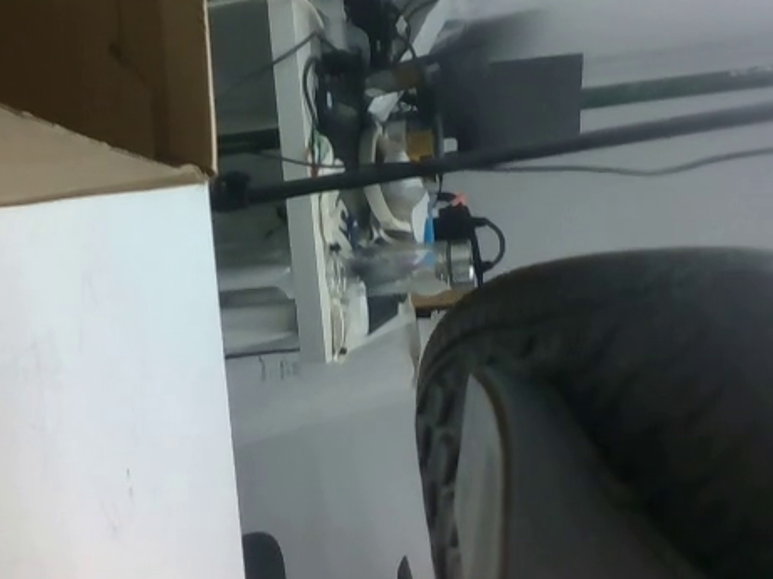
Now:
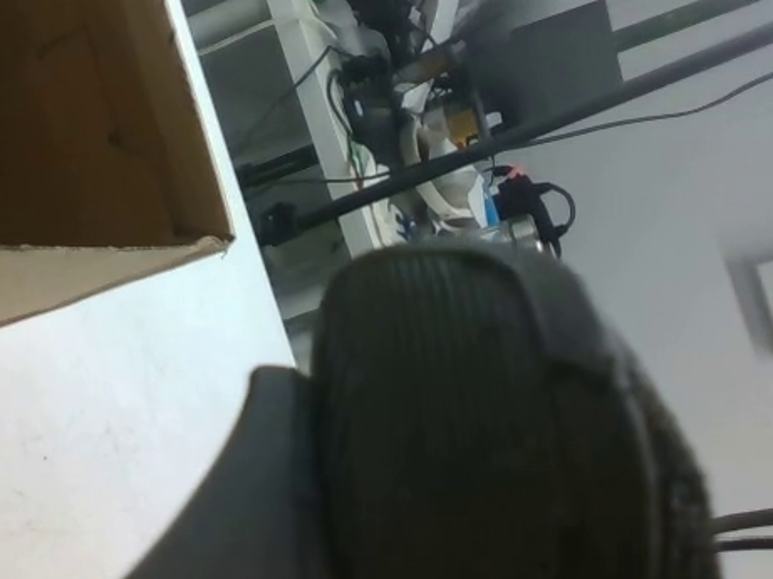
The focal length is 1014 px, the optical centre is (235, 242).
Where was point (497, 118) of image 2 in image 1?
[453, 144]
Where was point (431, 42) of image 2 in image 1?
[411, 54]
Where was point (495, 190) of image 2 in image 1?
[436, 213]
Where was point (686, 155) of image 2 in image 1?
[619, 223]
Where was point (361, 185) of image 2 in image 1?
[315, 172]
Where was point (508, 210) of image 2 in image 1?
[445, 234]
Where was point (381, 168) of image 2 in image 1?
[338, 162]
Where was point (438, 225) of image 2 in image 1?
[377, 233]
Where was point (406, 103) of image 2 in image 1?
[373, 108]
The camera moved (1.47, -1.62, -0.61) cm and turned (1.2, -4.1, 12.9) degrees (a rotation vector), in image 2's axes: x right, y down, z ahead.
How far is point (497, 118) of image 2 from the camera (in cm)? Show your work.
In image 1: (453, 144)
Lens distortion: small
Corrected for the turn = (453, 144) rotated by (-1.2, 4.1, -12.9) degrees = (503, 109)
Shift in y = 109 - 118 = -9 px, too small to triangulate
Depth: about 186.5 cm
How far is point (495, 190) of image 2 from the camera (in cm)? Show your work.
In image 1: (436, 213)
Lens distortion: small
Corrected for the turn = (436, 213) rotated by (-1.2, 4.1, -12.9) degrees = (502, 181)
Shift in y = 181 - 190 = -9 px, too small to triangulate
Depth: about 198.7 cm
